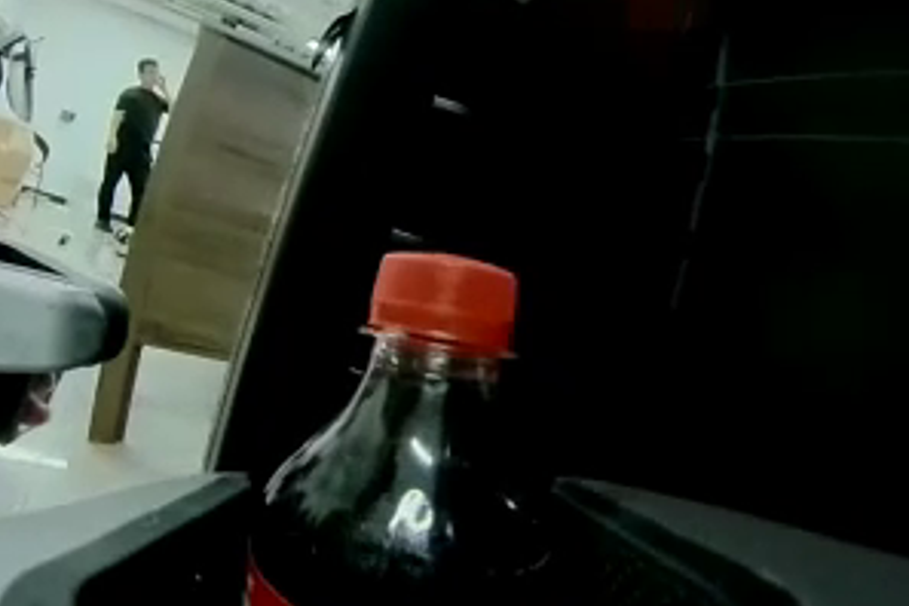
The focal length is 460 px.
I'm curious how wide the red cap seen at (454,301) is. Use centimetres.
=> About 1.8 cm across.
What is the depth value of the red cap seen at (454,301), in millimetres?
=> Depth: 99 mm.
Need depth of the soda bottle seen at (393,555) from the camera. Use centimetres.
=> The camera is 8.3 cm from the soda bottle seen at (393,555).
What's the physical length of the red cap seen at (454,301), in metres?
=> 0.031 m, roughly.
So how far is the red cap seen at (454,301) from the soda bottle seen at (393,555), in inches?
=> 2.1 in
